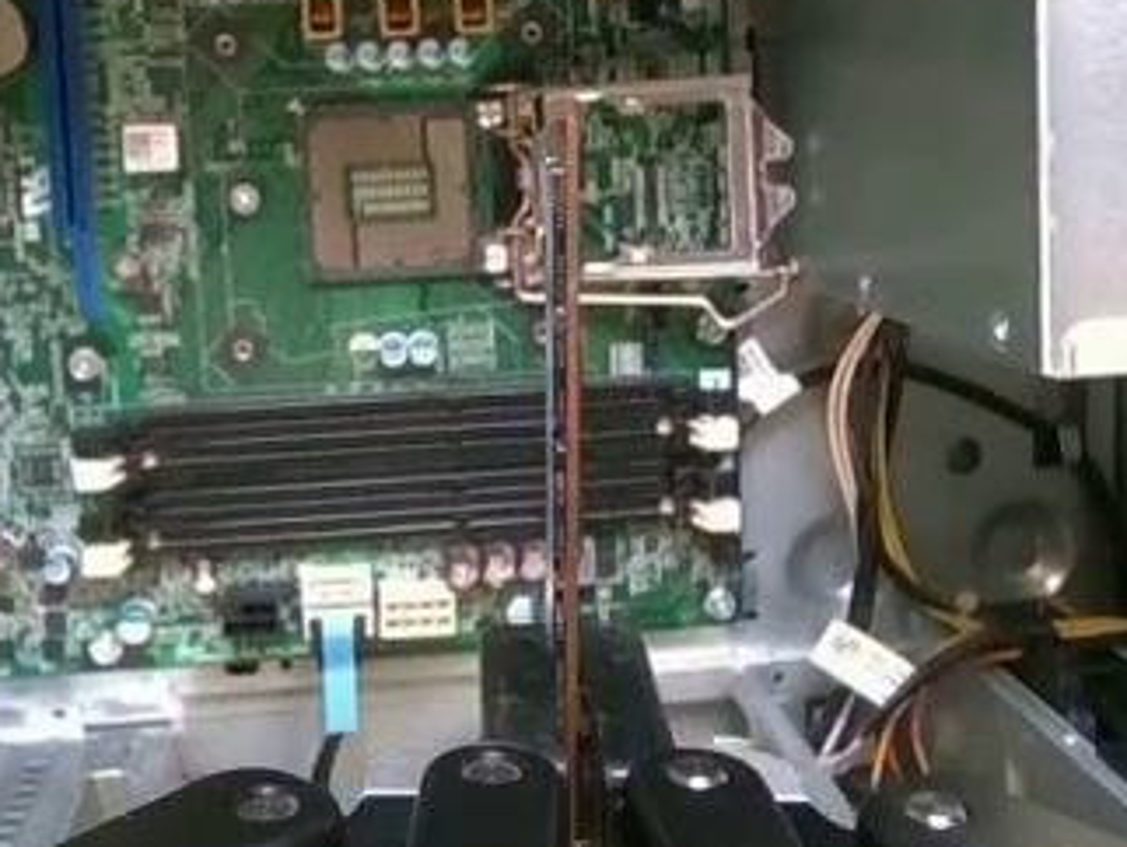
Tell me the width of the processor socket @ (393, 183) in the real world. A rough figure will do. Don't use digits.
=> forty millimetres
